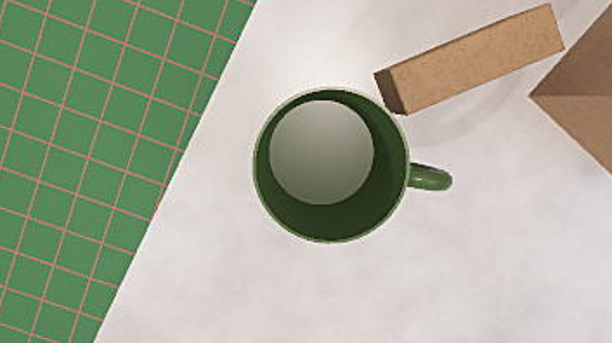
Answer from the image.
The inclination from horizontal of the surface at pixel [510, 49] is 0°.
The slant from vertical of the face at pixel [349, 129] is 90°.
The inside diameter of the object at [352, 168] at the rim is 7.2 cm.
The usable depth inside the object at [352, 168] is 7.4 cm.
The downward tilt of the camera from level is 83°.
